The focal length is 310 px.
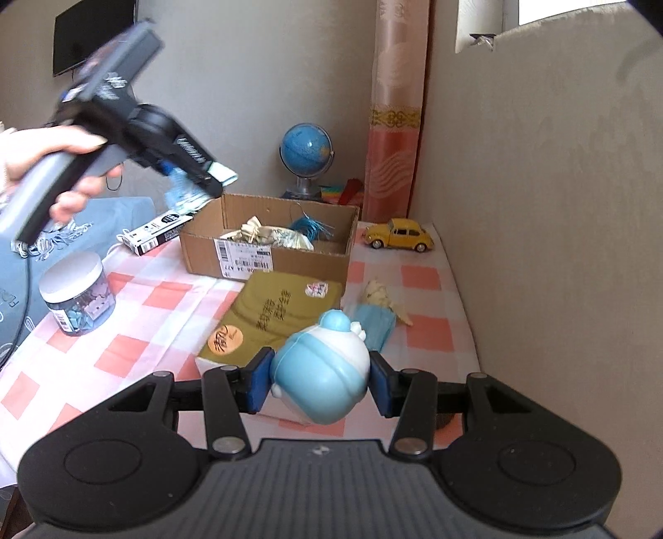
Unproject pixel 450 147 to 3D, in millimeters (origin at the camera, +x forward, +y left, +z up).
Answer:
(512, -243, 261)

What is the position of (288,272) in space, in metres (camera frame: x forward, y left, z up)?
(0.379, 0.042, 0.015)

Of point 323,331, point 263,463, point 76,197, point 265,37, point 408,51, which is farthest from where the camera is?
point 265,37

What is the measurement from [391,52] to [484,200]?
1.975 feet

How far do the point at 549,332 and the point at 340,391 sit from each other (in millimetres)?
185

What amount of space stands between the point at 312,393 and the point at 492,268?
0.289 metres

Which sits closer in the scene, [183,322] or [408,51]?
[183,322]

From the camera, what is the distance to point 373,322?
30.9 centimetres

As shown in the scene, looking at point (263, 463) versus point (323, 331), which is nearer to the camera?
point (263, 463)

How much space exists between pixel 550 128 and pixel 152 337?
456mm

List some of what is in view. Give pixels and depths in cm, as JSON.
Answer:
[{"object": "blue dress", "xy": [379, 309], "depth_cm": 33.2}, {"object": "yellow toy car", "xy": [400, 234], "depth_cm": 48.6}, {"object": "green packet", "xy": [273, 314], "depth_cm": 26.5}]

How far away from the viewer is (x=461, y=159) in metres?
0.444

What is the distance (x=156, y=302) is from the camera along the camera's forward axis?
36.2 cm

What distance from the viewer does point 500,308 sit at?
0.281 metres

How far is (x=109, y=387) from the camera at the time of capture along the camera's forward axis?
0.247 m

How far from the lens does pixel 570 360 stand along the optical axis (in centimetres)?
15.5

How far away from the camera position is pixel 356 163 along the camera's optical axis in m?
1.260

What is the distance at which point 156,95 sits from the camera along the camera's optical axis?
113.5 centimetres
